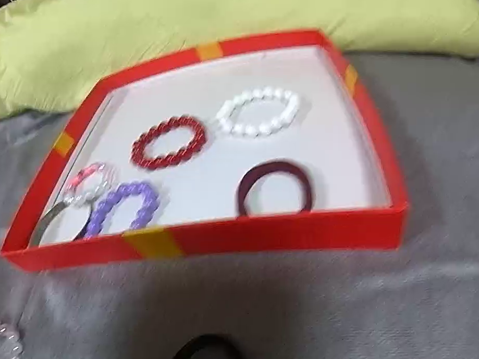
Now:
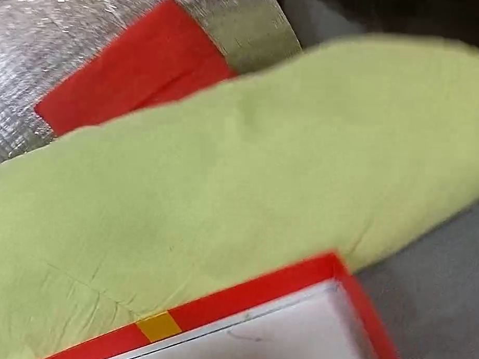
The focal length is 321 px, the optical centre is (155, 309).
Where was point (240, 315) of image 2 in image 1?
[260, 52]
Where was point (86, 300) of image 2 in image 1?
[164, 37]
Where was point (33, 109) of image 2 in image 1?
out of view
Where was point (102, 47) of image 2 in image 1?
out of view
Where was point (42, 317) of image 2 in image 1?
[129, 46]
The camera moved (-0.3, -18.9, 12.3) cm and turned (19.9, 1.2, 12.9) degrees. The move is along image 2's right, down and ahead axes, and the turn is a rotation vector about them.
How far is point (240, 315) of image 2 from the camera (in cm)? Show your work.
Match in image 1: (260, 52)
Lens distortion: too large to triangulate
Estimated depth ~ 19.9 cm
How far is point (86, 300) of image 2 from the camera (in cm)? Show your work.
Match in image 1: (164, 37)
Lens distortion: too large to triangulate
Estimated depth ~ 23.5 cm
